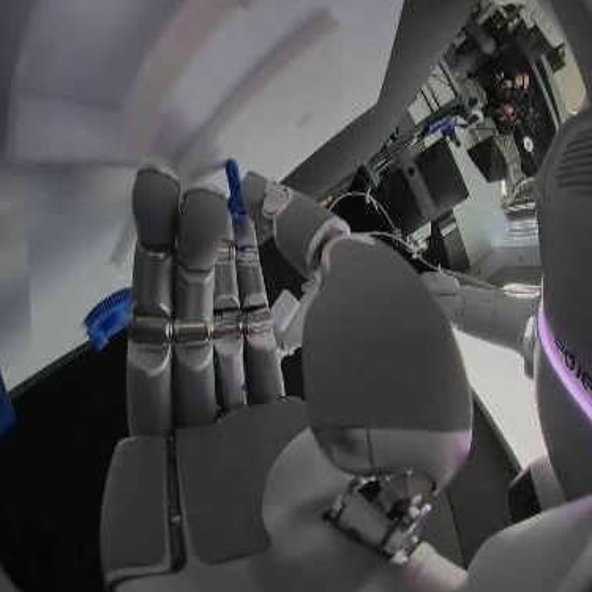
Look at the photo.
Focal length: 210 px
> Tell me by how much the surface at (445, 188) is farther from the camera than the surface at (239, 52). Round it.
The surface at (445, 188) is 84 cm farther back.
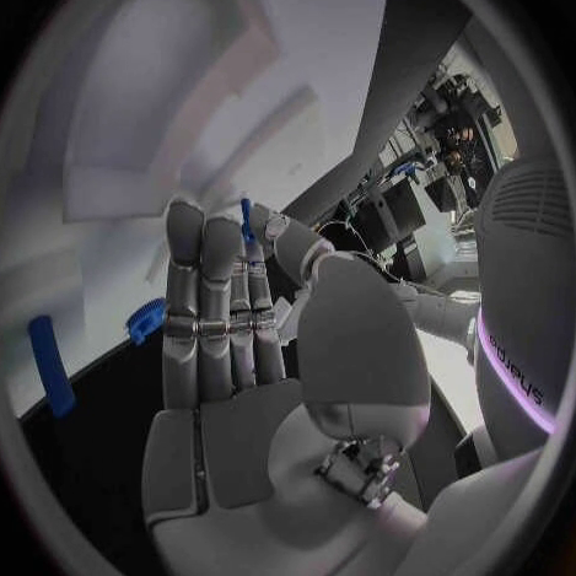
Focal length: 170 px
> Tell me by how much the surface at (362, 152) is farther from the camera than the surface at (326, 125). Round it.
The surface at (362, 152) is 12 cm farther back.
